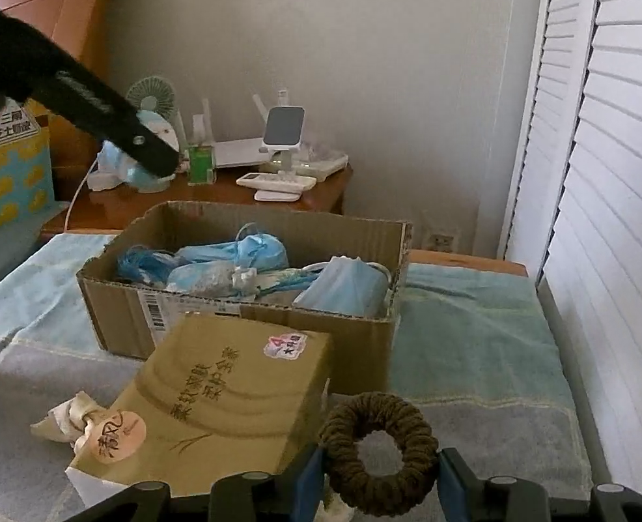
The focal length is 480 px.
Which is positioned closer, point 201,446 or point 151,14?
point 201,446

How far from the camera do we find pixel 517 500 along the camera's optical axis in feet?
0.256

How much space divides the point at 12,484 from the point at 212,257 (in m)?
0.229

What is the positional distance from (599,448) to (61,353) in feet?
1.359

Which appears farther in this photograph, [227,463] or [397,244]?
[397,244]

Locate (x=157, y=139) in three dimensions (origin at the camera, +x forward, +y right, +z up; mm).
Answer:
(246, -89, 68)

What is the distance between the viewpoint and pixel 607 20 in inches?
13.52

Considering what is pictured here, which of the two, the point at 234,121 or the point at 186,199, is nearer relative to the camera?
the point at 186,199

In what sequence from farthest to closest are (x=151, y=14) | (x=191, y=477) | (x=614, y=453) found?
(x=151, y=14) → (x=614, y=453) → (x=191, y=477)

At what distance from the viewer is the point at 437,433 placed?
0.888ft

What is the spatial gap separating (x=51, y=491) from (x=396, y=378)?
0.786ft

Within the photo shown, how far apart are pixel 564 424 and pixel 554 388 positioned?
0.040 metres

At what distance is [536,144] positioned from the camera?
2.535ft

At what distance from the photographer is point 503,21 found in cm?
82.9

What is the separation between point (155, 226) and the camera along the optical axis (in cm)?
42.1

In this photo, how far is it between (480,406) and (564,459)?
0.216ft

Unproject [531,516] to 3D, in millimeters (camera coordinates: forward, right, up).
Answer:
(70, 37, -44)

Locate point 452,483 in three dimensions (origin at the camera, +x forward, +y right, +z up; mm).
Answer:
(102, 30, -52)

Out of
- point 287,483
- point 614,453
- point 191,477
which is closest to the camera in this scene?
point 287,483

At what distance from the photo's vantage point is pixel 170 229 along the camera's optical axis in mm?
439

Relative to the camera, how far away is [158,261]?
1.217 ft

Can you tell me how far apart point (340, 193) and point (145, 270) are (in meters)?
0.590

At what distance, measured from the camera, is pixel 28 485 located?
23.7cm
